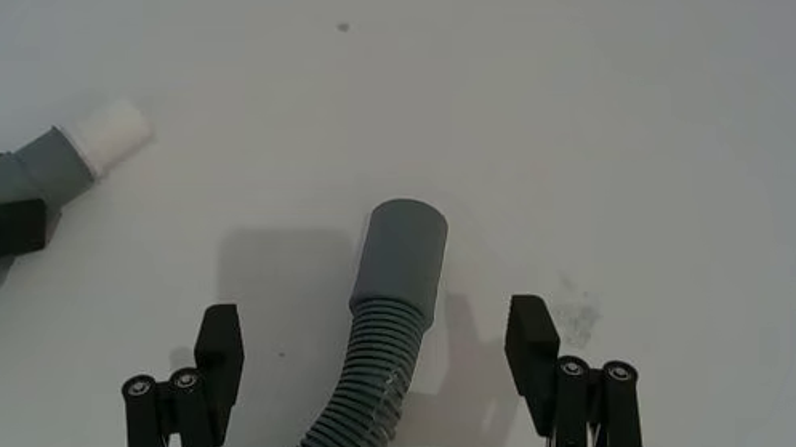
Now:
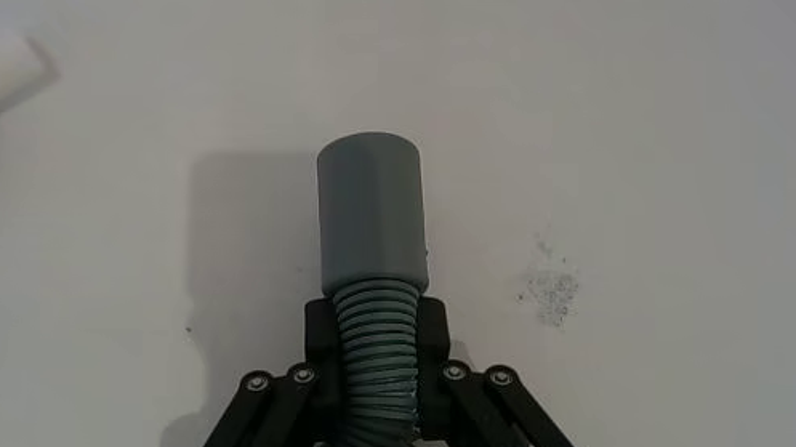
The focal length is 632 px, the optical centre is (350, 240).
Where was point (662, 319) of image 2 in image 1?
[668, 343]
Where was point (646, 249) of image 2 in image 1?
[653, 286]
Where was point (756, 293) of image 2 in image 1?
[746, 324]
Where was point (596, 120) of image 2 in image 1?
[609, 184]
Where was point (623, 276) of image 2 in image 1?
[635, 308]
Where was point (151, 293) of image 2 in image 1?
[248, 316]
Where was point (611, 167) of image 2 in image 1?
[622, 221]
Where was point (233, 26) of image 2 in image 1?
[310, 106]
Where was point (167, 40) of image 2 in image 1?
[257, 117]
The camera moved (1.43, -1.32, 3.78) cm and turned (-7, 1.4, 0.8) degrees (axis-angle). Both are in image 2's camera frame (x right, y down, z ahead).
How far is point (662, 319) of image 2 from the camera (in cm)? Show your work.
Same point in image 1: (668, 343)
Lens distortion: small
Corrected for the turn = (668, 343) rotated by (7, -1.4, -0.8) degrees = (646, 260)
Parallax in y = 260 - 319 = -59 px
Pixels from centre = 260 - 240 = 20 px
Depth = (focal length * move down - pixels from centre * move ahead) / parallax = (632 * (-1.32) - 20 * 3.78) / (-59) = (-834.24 - 75.6) / (-59) = -909.84 / (-59) = 15.4 cm
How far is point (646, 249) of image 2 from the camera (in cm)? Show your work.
Same point in image 1: (653, 286)
Lens distortion: small
Corrected for the turn = (653, 286) rotated by (7, -1.4, -0.8) degrees = (634, 205)
Parallax in y = 205 - 249 = -44 px
Pixels from centre = 205 - 240 = -35 px
Depth = (focal length * move down - pixels from centre * move ahead) / parallax = (632 * (-1.32) - (-35) * 3.78) / (-44) = (-834.24 - (-132.3)) / (-44) = -701.94 / (-44) = 16.0 cm
